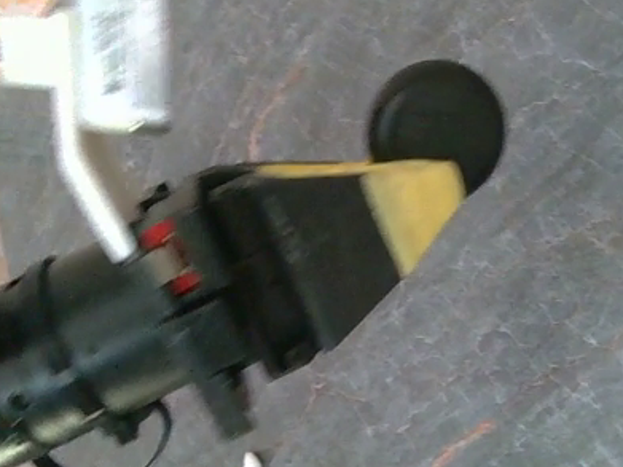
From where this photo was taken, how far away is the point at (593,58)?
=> About 30.1 centimetres.
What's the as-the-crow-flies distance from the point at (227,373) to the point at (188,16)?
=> About 41.7 centimetres.
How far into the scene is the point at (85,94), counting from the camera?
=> About 17.2 centimetres.
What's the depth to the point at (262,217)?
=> About 17.8 centimetres.
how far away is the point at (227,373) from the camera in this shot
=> About 17.9 centimetres.
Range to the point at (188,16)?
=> About 52.8 centimetres.
